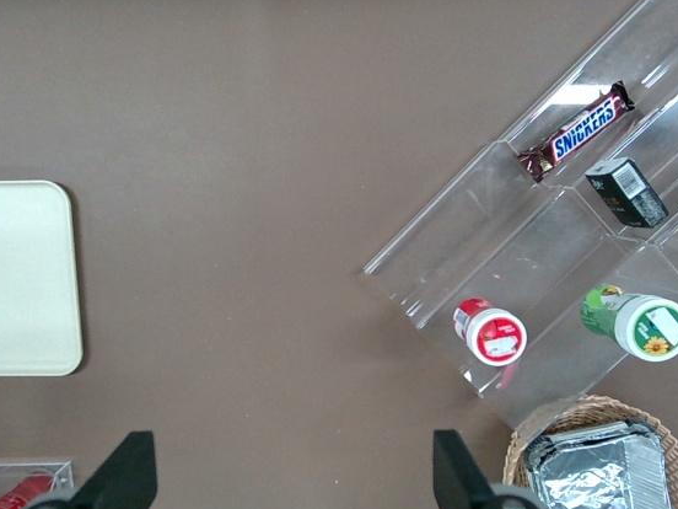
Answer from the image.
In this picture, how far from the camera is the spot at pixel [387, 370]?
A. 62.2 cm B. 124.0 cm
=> A
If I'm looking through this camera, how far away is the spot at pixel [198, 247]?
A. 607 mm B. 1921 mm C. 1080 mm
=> A
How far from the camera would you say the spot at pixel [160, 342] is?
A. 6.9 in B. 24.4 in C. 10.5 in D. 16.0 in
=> B
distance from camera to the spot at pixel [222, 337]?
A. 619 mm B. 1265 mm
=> A
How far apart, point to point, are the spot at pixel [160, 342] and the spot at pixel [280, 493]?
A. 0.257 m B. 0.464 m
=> A
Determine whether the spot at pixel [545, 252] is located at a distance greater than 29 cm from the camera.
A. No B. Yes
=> B
